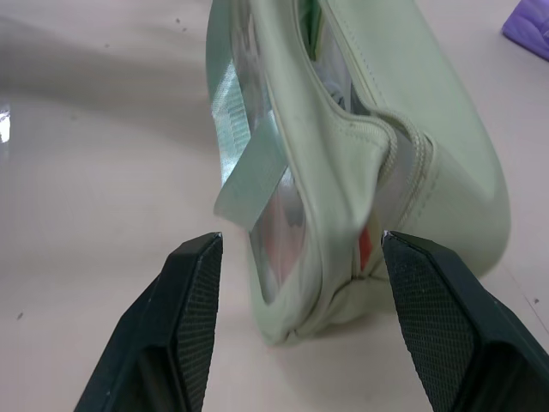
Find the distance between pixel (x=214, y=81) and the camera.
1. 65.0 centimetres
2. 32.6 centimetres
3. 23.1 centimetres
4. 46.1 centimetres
3

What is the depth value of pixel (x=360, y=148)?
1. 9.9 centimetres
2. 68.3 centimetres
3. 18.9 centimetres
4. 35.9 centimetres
1

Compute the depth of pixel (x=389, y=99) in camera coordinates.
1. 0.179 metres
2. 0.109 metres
2

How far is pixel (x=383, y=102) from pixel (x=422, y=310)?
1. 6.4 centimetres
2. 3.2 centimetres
1

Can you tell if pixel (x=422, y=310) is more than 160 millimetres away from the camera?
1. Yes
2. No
2

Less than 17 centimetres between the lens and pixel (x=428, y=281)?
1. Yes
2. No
1

